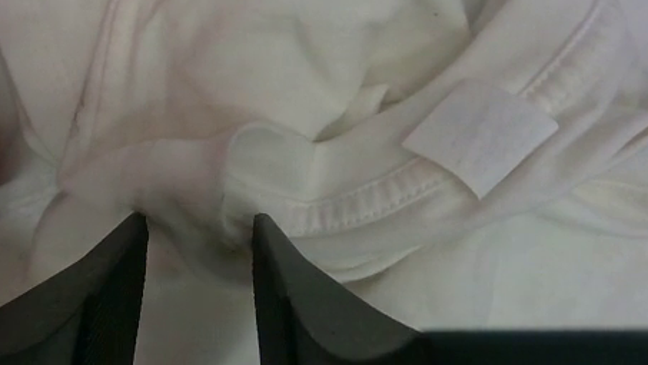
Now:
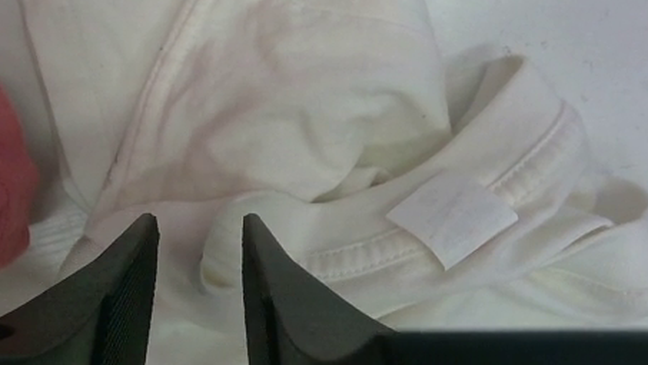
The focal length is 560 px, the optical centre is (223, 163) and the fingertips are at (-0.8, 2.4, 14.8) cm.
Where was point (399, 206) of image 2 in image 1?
[417, 131]
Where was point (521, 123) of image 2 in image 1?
[551, 15]
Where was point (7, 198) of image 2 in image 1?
out of view
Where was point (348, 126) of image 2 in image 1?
[352, 35]
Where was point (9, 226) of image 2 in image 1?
out of view
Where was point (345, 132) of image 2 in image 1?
[349, 42]
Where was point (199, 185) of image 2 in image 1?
[185, 121]
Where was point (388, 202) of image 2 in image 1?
[403, 128]
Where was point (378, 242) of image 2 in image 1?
[396, 177]
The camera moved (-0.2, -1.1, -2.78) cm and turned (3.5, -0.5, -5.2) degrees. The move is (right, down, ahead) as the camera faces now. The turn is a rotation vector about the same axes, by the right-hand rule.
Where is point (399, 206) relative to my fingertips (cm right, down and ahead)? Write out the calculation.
Same point in image 1: (417, 131)
Lens distortion: small
With the camera's turn undone = (417, 131) rotated by (-3.5, 0.5, 5.2) degrees = (423, 183)
Parallax in x = 423 - 399 = 24 px
Pixels from centre = 423 - 223 = 200 px
Depth = (focal length * move right - pixels from centre * move ahead) / parallax = (560 * (-0.2) - 200 * (-2.78)) / 24 = (-112 - (-556)) / 24 = 444 / 24 = 18.5 cm
Right of the camera = (x - centre x) * depth / focal length = (399 - 223) * 18.5 / 560 = 5.8 cm
Down from the camera = (y - centre y) * depth / focal length = (206 - 163) * 18.5 / 560 = 1.4 cm
From the fingertips = (right, down, depth) - fingertips = (5.8, 1.4, 18.5) - (-0.8, 2.4, 14.8) = (6.6, -1.0, 3.7) cm
Between the fingers? no
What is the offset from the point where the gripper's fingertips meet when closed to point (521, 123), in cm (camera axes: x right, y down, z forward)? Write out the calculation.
Same point in image 1: (551, 15)
Lens distortion: small
With the camera's turn undone = (551, 15) rotated by (-3.5, 0.5, 5.2) degrees = (564, 80)
Parallax in x = 564 - 521 = 43 px
Pixels from centre = 564 - 223 = 341 px
Depth = (focal length * move right - pixels from centre * move ahead) / parallax = (560 * (-0.2) - 341 * (-2.78)) / 43 = (-112 - (-947.98)) / 43 = 835.98 / 43 = 19.4 cm
Right of the camera = (x - centre x) * depth / focal length = (521 - 223) * 19.4 / 560 = 10.3 cm
Down from the camera = (y - centre y) * depth / focal length = (123 - 163) * 19.4 / 560 = -1.4 cm
From the fingertips = (right, down, depth) - fingertips = (10.3, -1.4, 19.4) - (-0.8, 2.4, 14.8) = (11.1, -3.8, 4.6) cm
Between the fingers? no
